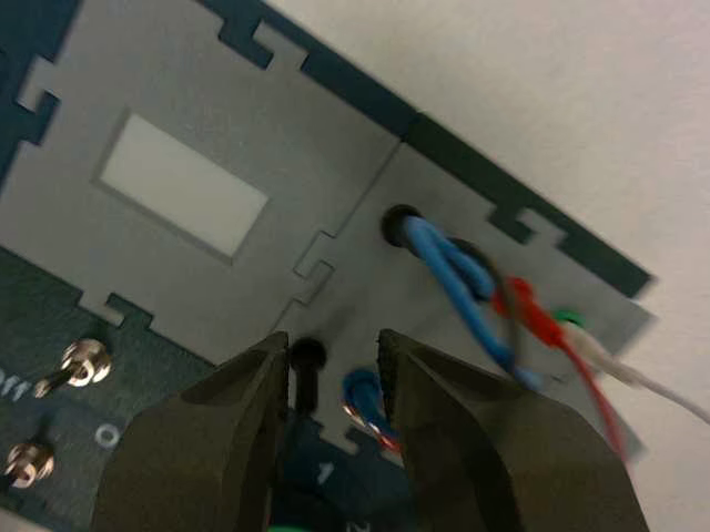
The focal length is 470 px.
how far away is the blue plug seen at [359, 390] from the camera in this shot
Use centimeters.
16.9cm
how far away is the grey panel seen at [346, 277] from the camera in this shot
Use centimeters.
15.8cm
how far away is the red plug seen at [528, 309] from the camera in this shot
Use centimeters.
15.0cm
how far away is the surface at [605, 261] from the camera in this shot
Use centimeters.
16.5cm
